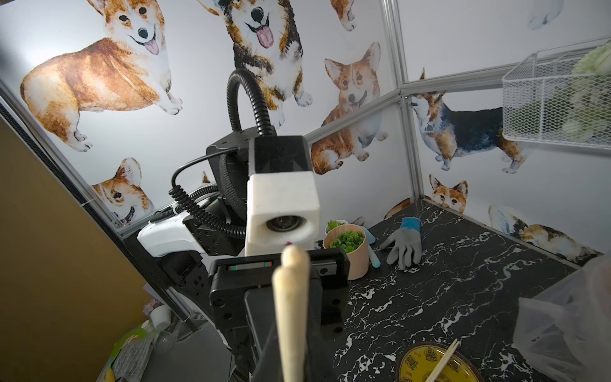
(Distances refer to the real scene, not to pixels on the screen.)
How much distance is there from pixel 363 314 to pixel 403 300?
112mm

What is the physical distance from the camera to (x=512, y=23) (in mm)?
443

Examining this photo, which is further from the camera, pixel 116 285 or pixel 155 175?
pixel 116 285

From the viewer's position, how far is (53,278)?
745mm

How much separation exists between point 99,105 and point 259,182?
702mm

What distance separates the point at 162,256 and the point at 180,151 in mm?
351

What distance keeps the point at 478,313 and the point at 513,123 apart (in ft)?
1.270

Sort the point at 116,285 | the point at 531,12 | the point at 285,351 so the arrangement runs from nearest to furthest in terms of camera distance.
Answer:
the point at 285,351 < the point at 531,12 < the point at 116,285

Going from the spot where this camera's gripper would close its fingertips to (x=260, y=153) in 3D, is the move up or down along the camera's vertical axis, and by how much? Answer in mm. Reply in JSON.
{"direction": "up", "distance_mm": 68}

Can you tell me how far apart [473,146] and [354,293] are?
54.4 cm

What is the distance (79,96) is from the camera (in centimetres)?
53.2

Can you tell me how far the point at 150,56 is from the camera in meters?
0.549

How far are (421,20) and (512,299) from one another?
709mm

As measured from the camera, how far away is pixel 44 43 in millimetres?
488

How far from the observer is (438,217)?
76.8 centimetres

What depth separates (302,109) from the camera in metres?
0.698

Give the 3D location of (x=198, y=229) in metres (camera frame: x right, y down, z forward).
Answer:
(-0.116, 0.039, 0.252)

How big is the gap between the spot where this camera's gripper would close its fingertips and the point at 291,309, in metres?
0.030

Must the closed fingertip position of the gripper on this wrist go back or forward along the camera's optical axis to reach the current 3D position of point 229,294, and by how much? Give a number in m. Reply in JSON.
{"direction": "forward", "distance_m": 0.035}

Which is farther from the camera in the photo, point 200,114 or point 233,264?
point 200,114

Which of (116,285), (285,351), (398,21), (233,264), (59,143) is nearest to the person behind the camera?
(285,351)

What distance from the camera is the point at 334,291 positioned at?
0.499 ft

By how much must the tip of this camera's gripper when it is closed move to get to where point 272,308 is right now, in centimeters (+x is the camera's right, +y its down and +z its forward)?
(-1.9, 1.1, 2.8)

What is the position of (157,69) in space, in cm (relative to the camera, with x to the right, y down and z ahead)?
(-36.5, -30.5, 56.0)

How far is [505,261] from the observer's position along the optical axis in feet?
1.830

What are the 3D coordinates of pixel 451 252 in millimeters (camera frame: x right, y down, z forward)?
(462, 164, 637)

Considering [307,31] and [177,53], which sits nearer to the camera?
[177,53]
